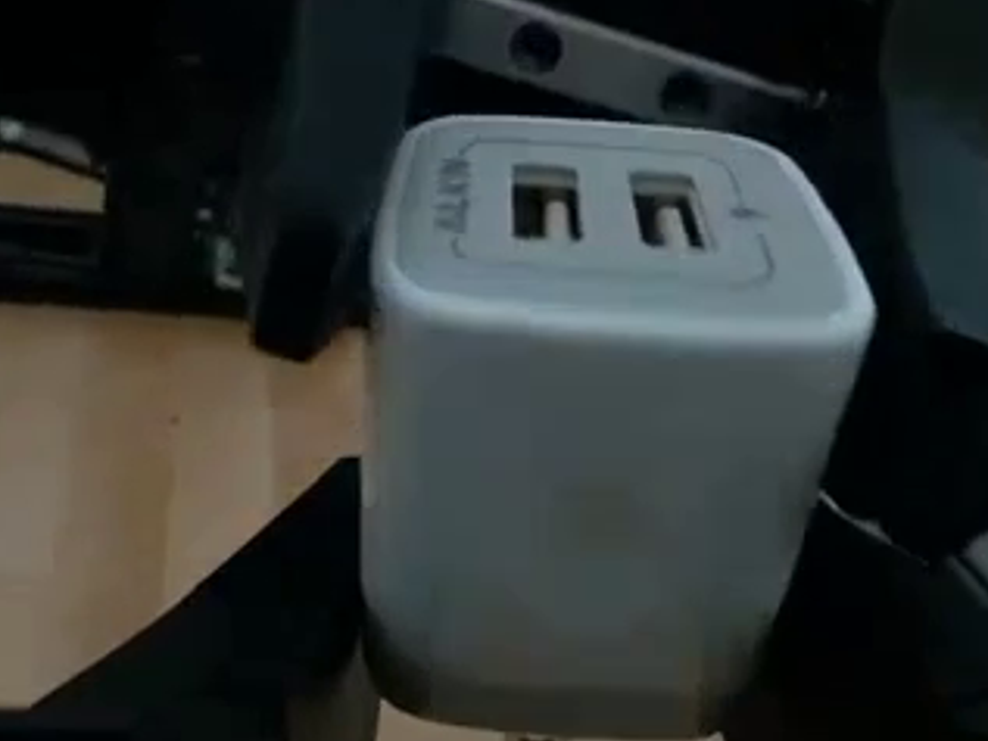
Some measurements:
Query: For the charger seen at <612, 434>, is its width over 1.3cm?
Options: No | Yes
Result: Yes
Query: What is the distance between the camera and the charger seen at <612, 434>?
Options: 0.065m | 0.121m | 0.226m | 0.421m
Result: 0.065m
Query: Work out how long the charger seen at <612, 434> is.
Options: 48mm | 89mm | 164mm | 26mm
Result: 48mm
